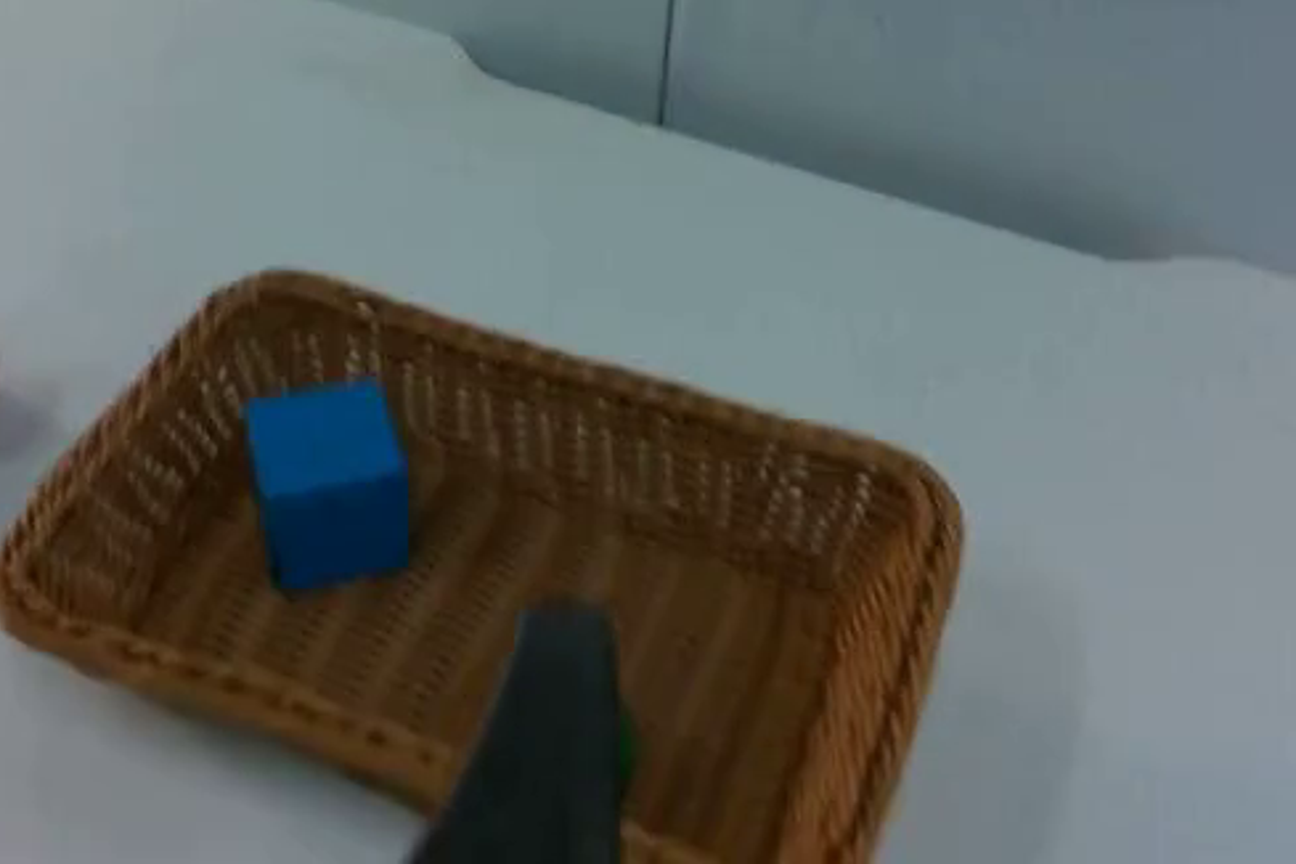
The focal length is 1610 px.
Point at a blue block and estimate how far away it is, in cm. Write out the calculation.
Position in the image: (329, 473)
Opposite edges: (316, 391), (349, 579)
Apparent span = sqrt((349 - 316)**2 + (579 - 391)**2) = 191 px
Real span ~ 6.8 cm
Depth = focal length * real span / apparent span = 1610 * 6.8 / 191 = 57.3 cm
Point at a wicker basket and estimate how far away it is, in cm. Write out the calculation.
Position in the image: (767, 557)
Opposite edges: (70, 453), (919, 706)
Apparent span = sqrt((919 - 70)**2 + (706 - 453)**2) = 886 px
Real span ~ 29.6 cm
Depth = focal length * real span / apparent span = 1610 * 29.6 / 886 = 53.8 cm
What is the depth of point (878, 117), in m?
0.825
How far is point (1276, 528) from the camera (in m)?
0.629
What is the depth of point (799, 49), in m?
0.826
